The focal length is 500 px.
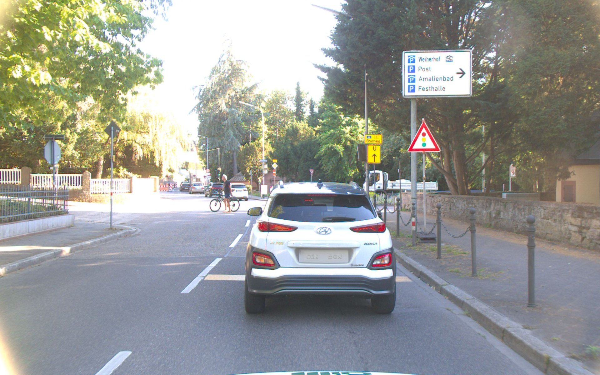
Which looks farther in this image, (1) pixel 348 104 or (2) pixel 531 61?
(1) pixel 348 104

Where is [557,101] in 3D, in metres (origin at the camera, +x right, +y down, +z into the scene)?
(6.37, -1.99, 12.72)

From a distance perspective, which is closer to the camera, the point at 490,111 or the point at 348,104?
the point at 490,111

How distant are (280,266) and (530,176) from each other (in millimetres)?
29103

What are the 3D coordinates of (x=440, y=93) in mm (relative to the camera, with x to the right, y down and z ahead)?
(3668, -2348, 13683)

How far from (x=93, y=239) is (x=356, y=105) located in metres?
14.4

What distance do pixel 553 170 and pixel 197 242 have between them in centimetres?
1083

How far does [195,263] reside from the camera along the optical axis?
31.7ft

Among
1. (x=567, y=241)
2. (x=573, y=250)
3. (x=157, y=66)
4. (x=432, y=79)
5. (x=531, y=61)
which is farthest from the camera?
(x=157, y=66)

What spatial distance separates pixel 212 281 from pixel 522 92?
9295mm

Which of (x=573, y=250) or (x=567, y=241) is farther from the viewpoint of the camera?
(x=567, y=241)

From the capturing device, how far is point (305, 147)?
194ft

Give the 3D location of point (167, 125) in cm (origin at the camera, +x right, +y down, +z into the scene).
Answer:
(-862, -353, 3150)

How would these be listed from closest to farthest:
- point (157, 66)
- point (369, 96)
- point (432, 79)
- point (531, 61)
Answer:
point (531, 61), point (432, 79), point (157, 66), point (369, 96)

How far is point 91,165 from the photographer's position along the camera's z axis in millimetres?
36485

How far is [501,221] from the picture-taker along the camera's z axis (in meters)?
15.0

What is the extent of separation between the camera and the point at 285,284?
213 inches

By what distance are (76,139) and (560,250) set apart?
84.6 ft

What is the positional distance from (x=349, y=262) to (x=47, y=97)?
11.6 metres

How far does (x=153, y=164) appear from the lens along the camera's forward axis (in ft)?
129

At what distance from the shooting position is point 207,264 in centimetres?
968

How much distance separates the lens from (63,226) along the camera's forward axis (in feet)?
52.6

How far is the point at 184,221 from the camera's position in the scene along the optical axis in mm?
20283
